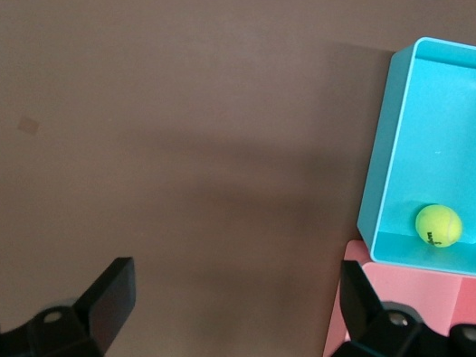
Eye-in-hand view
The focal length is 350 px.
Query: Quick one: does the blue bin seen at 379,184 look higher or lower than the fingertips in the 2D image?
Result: higher
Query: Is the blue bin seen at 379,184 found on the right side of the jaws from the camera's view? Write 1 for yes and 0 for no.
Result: 1
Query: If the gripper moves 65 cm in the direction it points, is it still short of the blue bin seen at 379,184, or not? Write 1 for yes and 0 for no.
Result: 0
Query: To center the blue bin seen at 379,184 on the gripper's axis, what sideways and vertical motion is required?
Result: 18.6 cm to the right, 4.6 cm down
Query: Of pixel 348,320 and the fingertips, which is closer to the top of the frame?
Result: the fingertips
